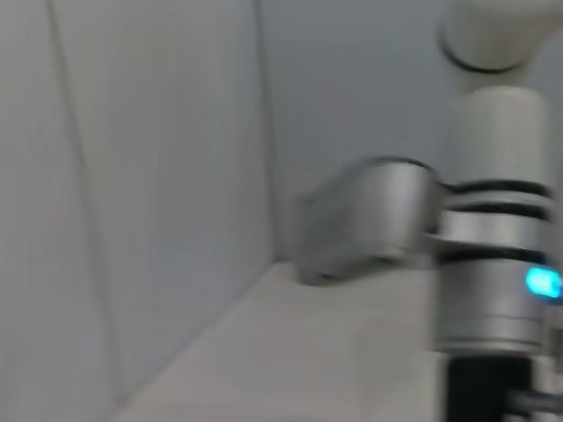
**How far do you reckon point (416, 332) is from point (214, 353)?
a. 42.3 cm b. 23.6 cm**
b

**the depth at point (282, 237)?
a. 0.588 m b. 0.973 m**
b

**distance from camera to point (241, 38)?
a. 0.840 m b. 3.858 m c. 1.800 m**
a

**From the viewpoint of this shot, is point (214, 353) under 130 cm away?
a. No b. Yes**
b

